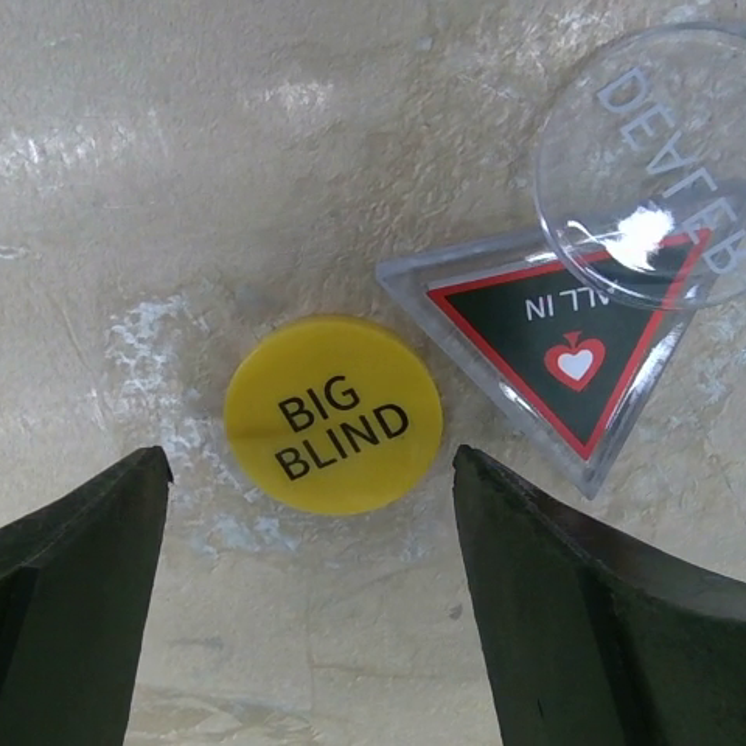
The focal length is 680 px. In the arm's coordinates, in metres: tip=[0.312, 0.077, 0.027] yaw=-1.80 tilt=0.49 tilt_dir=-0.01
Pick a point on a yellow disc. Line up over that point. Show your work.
Yellow disc: pixel (331, 411)
Where the gripper would land: (312, 474)
Offset right in the image: about 0.004 m
Offset up in the image: about 0.017 m
Image right, in the arm's axes = (cos(yaw), sin(yaw)) = (cos(-1.80), sin(-1.80)) = (-0.227, -0.974)
Image up, in the arm's axes = (-sin(yaw), cos(yaw)) = (0.974, -0.227)
Move = offset right * image right + offset up * image up = 0.004 * (-0.227, -0.974) + 0.017 * (0.974, -0.227) = (0.016, -0.008) m
Target = tip + move = (0.312, 0.077) + (0.016, -0.008) = (0.328, 0.069) m
Distance to move = sqrt(0.016^2 + (-0.008)^2) = 0.018 m
Already lined up (within 0.02 m)? 0.018 < 0.02, so yes
